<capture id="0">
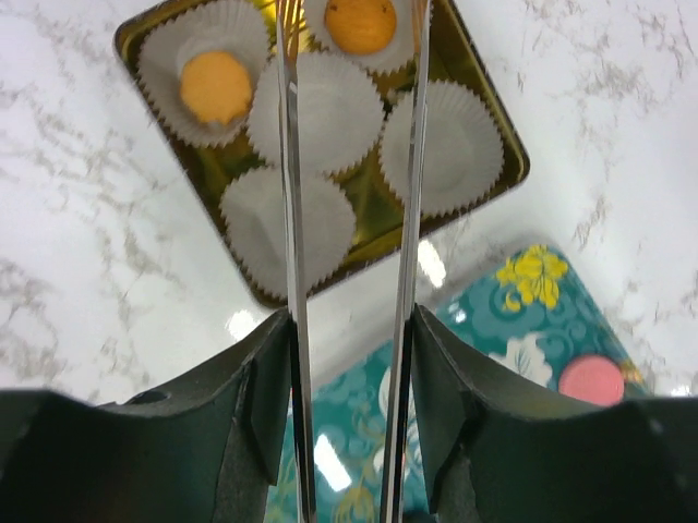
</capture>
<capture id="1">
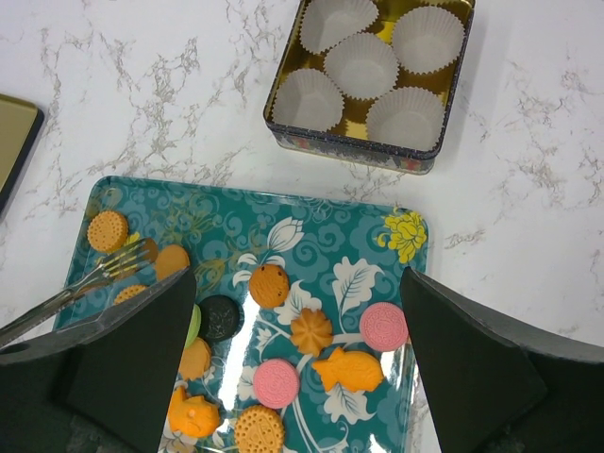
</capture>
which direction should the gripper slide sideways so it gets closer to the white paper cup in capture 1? Right
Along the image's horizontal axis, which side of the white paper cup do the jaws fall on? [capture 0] Right
